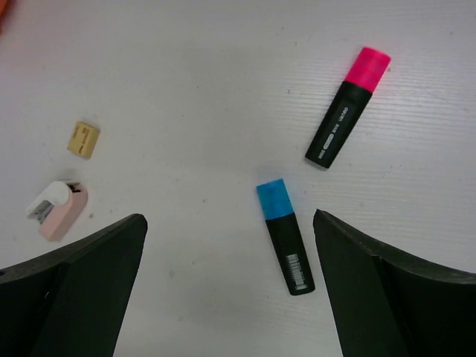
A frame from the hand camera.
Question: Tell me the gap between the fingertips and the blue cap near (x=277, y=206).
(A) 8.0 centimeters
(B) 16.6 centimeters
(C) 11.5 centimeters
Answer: C

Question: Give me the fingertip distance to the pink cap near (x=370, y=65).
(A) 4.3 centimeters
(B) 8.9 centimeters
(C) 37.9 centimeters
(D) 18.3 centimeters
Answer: D

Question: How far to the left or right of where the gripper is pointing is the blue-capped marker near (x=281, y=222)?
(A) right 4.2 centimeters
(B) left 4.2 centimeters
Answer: A

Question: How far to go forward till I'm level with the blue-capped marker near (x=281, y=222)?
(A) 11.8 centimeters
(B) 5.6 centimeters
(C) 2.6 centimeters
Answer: B

